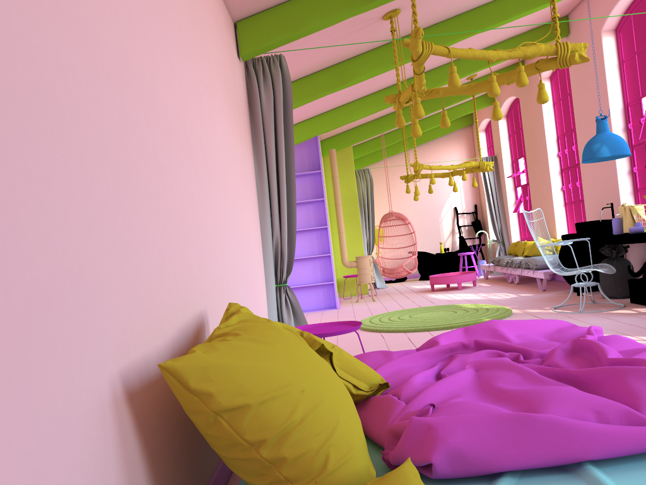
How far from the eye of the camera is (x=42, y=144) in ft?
4.19

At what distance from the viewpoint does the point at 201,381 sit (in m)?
1.56

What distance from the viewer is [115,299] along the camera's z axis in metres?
1.58

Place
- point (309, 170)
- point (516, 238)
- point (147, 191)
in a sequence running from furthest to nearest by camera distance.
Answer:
1. point (516, 238)
2. point (309, 170)
3. point (147, 191)

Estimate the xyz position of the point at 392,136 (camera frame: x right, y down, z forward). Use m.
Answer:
(1.57, -2.52, 12.58)

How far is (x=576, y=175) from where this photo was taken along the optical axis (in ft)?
30.5

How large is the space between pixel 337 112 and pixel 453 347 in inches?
247

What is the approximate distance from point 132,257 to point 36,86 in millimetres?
620

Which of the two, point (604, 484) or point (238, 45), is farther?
point (238, 45)

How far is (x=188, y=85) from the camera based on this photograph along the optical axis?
2761 mm

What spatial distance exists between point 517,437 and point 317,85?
544 centimetres

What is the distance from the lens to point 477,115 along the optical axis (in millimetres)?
14051

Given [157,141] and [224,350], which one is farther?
[157,141]

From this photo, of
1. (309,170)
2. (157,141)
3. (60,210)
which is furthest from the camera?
(309,170)

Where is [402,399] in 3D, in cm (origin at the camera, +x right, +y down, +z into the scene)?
(32, 61, 227)

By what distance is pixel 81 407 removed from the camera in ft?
4.32

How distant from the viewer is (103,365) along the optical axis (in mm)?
1457

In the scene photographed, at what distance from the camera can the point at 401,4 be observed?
555 cm

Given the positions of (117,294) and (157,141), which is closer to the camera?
(117,294)

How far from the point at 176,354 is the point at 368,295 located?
9.13 m

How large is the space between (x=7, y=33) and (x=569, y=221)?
9961 millimetres

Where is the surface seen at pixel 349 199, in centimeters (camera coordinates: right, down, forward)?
(54, -103, 1156)

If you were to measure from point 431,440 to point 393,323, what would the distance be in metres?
4.96
